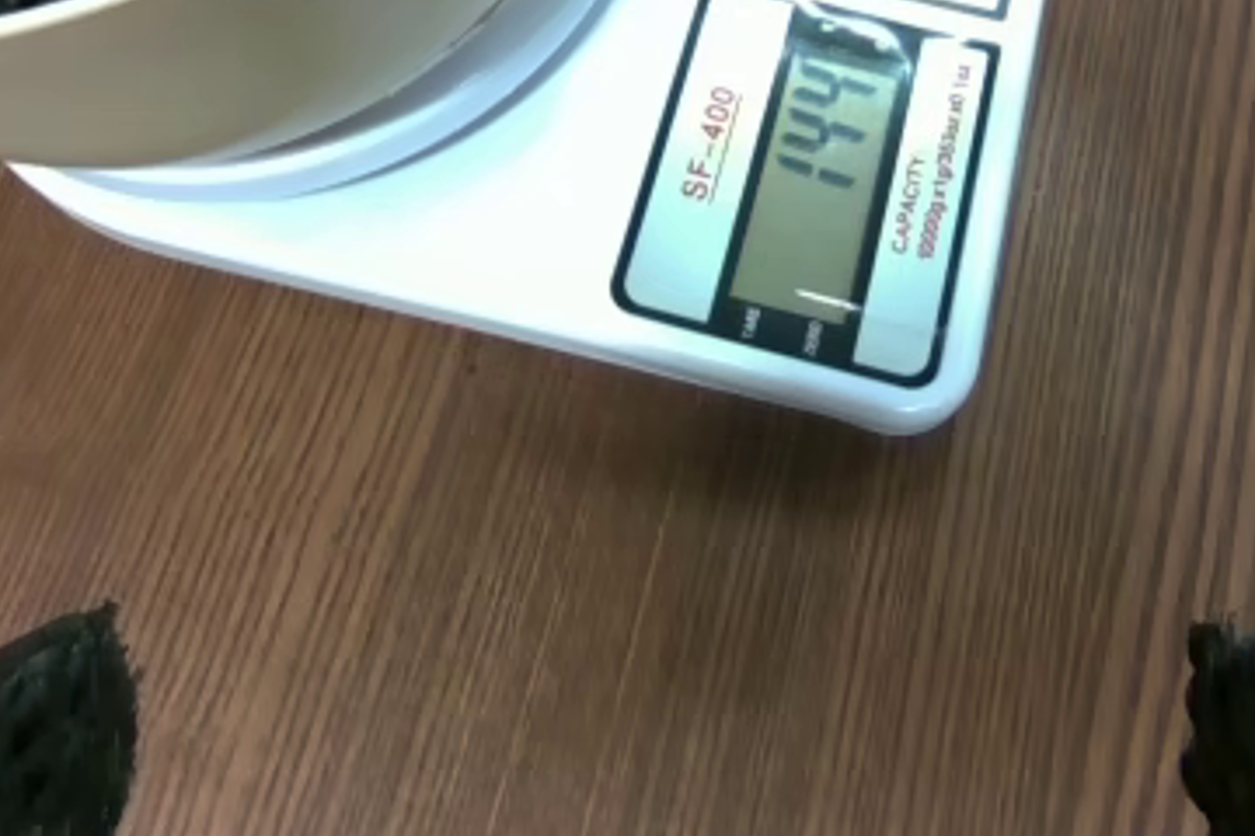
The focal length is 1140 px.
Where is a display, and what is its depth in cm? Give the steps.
Location: (841, 92)
Opposite edges: (763, 169), (871, 195)
Span in the image = sqrt((871 - 763)^2 + (195 - 169)^2) = 111 px
True span: about 1.9 cm
Depth = focal length * true span / span in the image = 1140 * 1.9 / 111 = 19.5 cm
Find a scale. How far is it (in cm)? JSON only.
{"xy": [678, 182], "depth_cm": 19.8}
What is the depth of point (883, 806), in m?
0.180
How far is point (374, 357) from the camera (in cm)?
21.5
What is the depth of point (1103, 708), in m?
0.182
